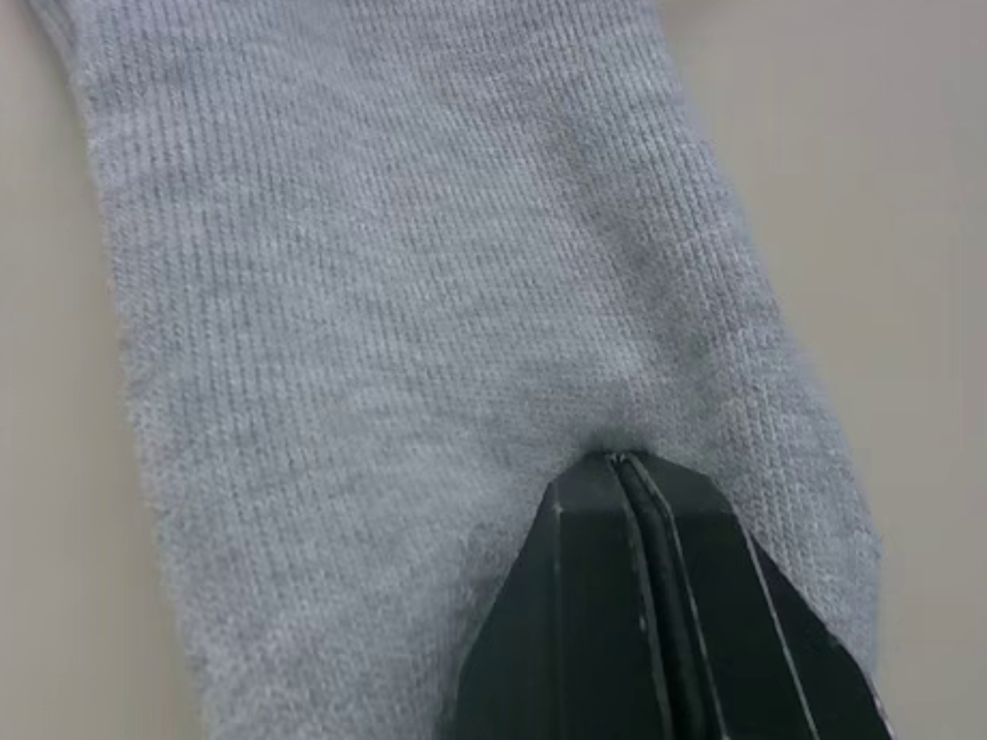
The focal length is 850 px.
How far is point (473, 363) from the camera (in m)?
0.095
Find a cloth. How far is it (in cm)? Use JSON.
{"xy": [434, 258], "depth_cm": 9.9}
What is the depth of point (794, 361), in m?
0.095
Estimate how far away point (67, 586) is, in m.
0.081
